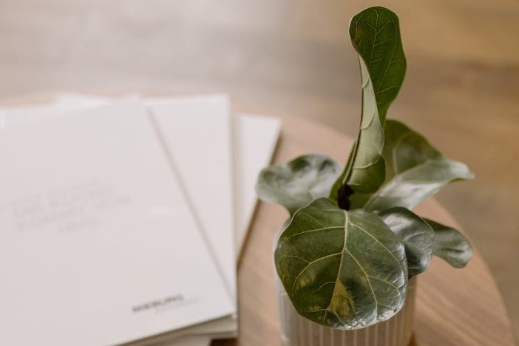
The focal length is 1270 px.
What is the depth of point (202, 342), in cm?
113.4
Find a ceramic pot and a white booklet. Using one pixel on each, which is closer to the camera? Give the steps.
Ceramic pot: pixel (345, 342), depth ≈ 105.3 cm
White booklet: pixel (199, 178), depth ≈ 125.5 cm
Depths: 105.3 < 125.5
Answer: ceramic pot
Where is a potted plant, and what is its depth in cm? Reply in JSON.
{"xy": [360, 225], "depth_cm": 97.8}
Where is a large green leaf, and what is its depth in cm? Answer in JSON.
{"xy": [375, 98], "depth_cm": 96.5}
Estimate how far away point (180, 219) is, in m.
1.206
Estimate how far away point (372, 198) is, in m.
1.056
